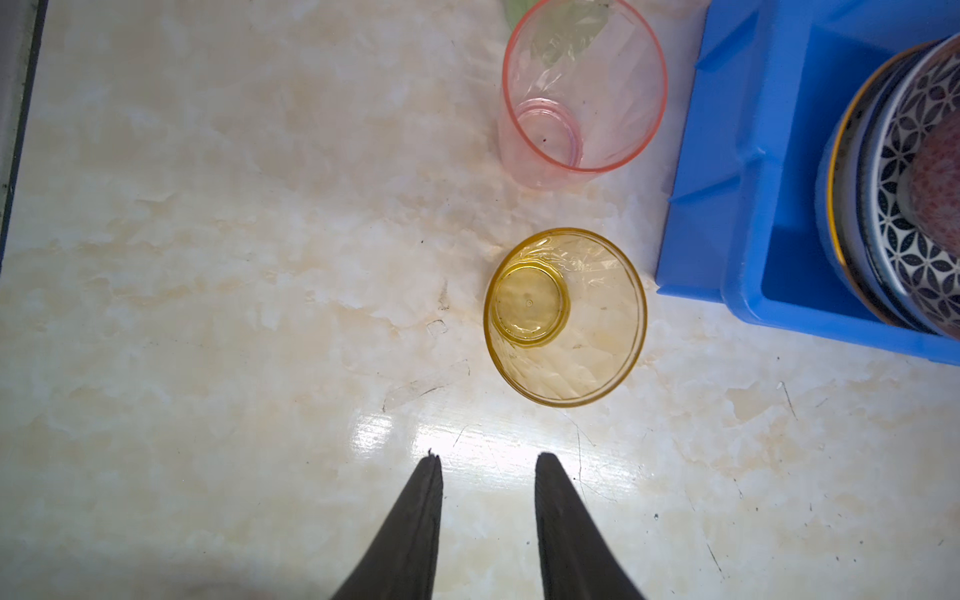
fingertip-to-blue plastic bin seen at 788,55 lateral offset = Right: 15.3 cm
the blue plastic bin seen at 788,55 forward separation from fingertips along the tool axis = 13.4 cm
